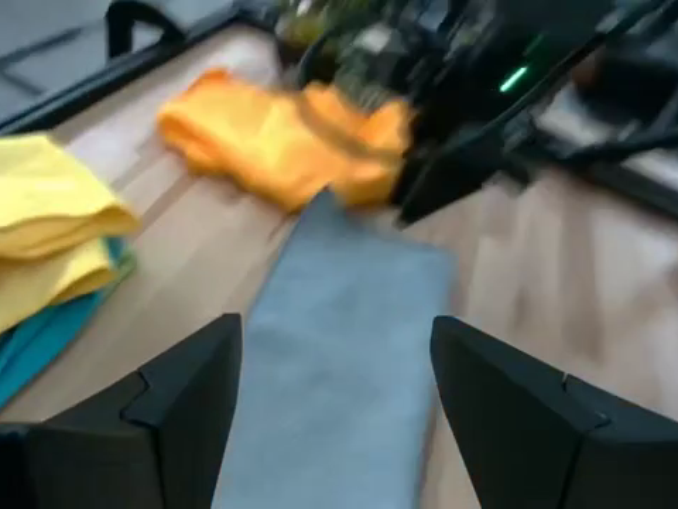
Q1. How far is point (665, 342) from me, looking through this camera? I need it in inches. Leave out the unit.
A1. 18.1

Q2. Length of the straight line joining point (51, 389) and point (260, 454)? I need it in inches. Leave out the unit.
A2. 5.2

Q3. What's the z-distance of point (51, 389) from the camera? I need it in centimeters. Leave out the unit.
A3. 26.0

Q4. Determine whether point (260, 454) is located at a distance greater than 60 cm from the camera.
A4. No.

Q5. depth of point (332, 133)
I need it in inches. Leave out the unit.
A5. 19.0

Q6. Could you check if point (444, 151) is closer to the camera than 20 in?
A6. Yes.

